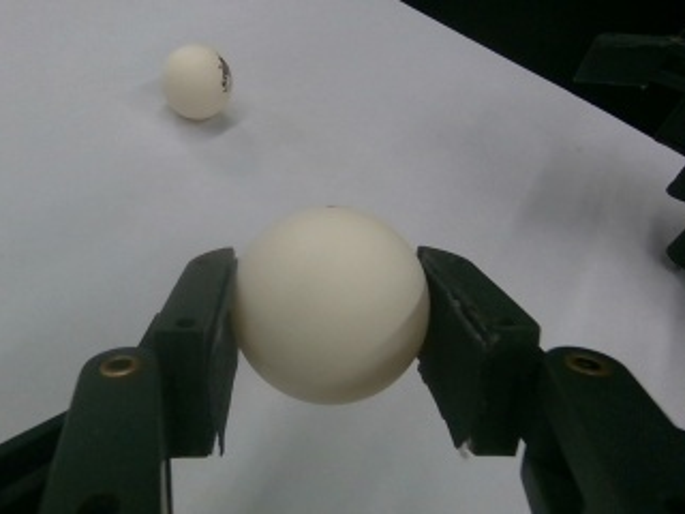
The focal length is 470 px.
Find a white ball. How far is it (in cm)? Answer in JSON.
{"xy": [195, 69], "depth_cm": 24.6}
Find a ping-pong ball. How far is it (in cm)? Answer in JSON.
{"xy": [328, 315], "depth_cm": 7.1}
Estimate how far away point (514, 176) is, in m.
0.31
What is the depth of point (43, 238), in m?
0.20
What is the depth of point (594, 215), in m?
0.31
